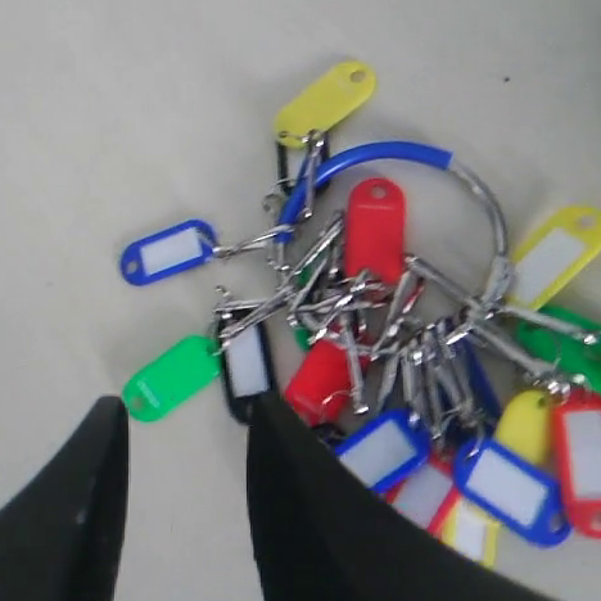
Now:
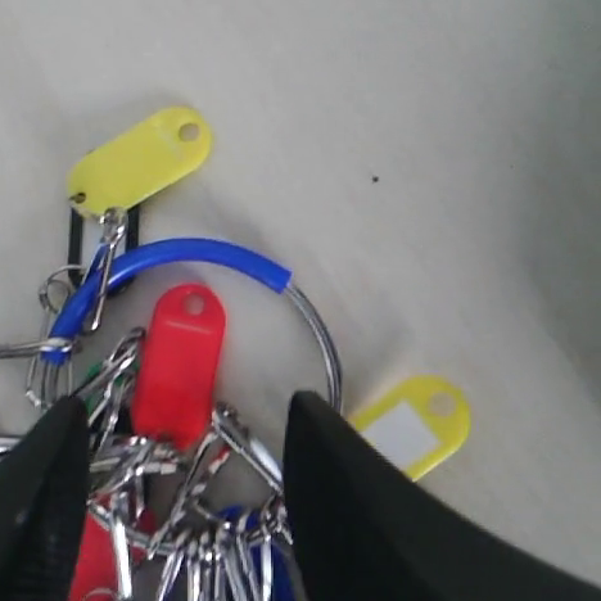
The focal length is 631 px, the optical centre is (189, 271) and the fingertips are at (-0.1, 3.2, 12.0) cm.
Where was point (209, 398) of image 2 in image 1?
[401, 249]
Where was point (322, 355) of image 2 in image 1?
[485, 208]
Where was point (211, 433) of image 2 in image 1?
[406, 272]
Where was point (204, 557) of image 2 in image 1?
[414, 357]
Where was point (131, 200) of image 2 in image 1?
[322, 126]
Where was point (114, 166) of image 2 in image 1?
[306, 107]
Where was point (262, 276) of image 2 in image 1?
[430, 160]
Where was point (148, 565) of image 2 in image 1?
[372, 369]
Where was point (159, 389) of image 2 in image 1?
[362, 250]
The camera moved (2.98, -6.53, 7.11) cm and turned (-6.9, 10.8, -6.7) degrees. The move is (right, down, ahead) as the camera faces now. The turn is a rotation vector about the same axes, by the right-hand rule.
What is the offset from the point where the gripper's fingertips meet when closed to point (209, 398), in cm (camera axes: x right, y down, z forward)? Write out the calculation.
In image 1: (401, 249)
Lens distortion: small
With the camera's turn undone = (401, 249) rotated by (6.9, -10.8, 6.7) degrees = (282, 192)
Disparity in y = 192 − 398 = -206 px
Pixels from centre = 192 − 271 = -79 px
Depth = (focal length × move down − pixels from centre × move ahead) / disparity = (631 × (-6.53) − (-79) × 7.11) / (-206) = (-4120.43 − (-561.69)) / (-206) = -3558.74 / (-206) = 17.3 cm
Right of the camera = (x − centre x) × depth / focal length = (209 − 189) × 17.3 / 631 = 0.5 cm
Down from the camera = (y − centre y) × depth / focal length = (398 − 271) × 17.3 / 631 = 3.5 cm
Offset = (right, down, depth) − fingertips = (0.5, 3.5, 17.3) − (-0.1, 3.2, 12.0) = (0.6, 0.3, 5.3) cm
Would closing now pinch that exact spot? no
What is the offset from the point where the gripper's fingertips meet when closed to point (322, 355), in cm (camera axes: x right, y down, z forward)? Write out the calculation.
In image 1: (485, 208)
Lens distortion: small
With the camera's turn undone = (485, 208) rotated by (6.9, -10.8, 6.7) degrees = (363, 164)
Disparity in y = 164 − 355 = -191 px
Pixels from centre = 164 − 271 = -107 px
Depth = (focal length × move down − pixels from centre × move ahead) / disparity = (631 × (-6.53) − (-107) × 7.11) / (-191) = (-4120.43 − (-760.77)) / (-191) = -3359.66 / (-191) = 17.6 cm
Right of the camera = (x − centre x) × depth / focal length = (322 − 189) × 17.6 / 631 = 3.7 cm
Down from the camera = (y − centre y) × depth / focal length = (355 − 271) × 17.6 / 631 = 2.3 cm
Offset = (right, down, depth) − fingertips = (3.7, 2.3, 17.6) − (-0.1, 3.2, 12.0) = (3.8, -0.9, 5.6) cm
Would closing now pinch that exact spot? no
